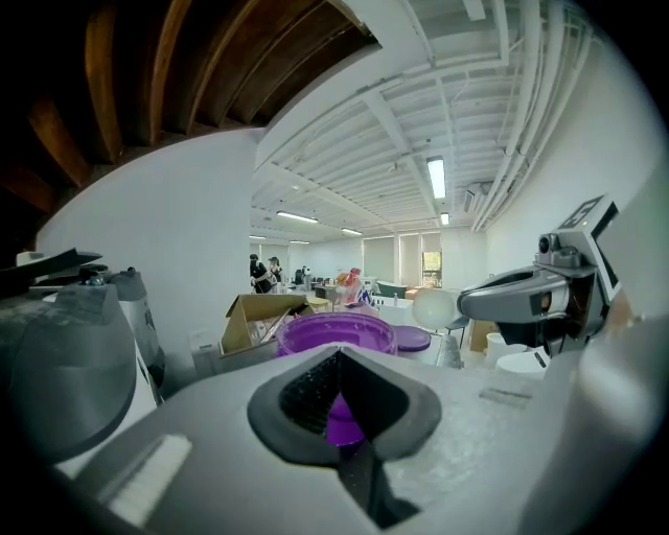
- the bucket @ [336, 335] observed depth: 0.28 meters.
- lens-to-surface at [388, 139] distance: 1.48 meters.
- sensor-to-surface at [355, 231] distance: 4.56 meters.
- the surface at [477, 223] camera distance: 3.04 meters.
- additional distance the surface at [325, 282] beyond the surface at [273, 325]: 3.80 meters.
- the surface at [323, 252] observed depth: 4.86 meters.
- est. distance the surface at [477, 223] to the bucket @ [336, 335]: 4.64 meters.
